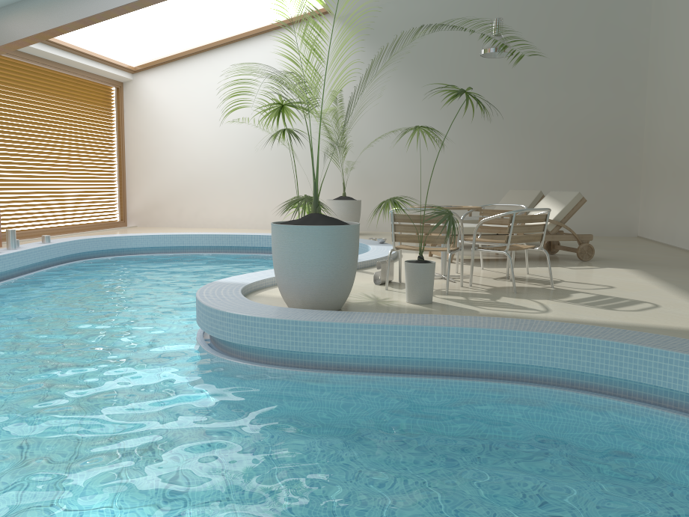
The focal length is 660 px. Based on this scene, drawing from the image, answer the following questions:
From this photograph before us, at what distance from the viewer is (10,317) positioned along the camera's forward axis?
228 inches

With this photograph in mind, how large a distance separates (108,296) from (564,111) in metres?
9.08

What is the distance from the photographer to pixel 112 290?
23.9ft

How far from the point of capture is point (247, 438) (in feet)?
10.2

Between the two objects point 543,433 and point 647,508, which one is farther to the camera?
point 543,433

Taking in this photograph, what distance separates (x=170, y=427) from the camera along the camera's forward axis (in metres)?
3.23

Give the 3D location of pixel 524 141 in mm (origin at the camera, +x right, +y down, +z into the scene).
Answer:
(3386, -2207, 12553)

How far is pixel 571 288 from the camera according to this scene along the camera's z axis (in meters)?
6.12

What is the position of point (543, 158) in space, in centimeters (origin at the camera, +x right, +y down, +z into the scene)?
(373, -187, 1254)

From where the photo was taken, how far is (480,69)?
12.5 metres

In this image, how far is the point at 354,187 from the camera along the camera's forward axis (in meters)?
13.2

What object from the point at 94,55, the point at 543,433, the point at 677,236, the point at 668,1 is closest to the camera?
the point at 543,433

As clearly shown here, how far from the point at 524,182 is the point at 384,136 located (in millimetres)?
2927

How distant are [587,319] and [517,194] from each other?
618cm

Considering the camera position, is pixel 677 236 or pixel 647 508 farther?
pixel 677 236

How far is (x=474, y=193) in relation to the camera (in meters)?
12.8

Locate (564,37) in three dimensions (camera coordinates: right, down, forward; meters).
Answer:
(4.02, -4.04, 12.25)

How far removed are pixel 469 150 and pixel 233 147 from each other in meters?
4.72

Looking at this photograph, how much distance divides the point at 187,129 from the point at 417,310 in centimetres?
995

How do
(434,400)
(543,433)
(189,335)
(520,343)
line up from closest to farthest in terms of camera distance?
(543,433) < (434,400) < (520,343) < (189,335)

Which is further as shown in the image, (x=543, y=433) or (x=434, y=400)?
(x=434, y=400)

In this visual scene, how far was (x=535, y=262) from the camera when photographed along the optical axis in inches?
319

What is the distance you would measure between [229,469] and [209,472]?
0.27ft
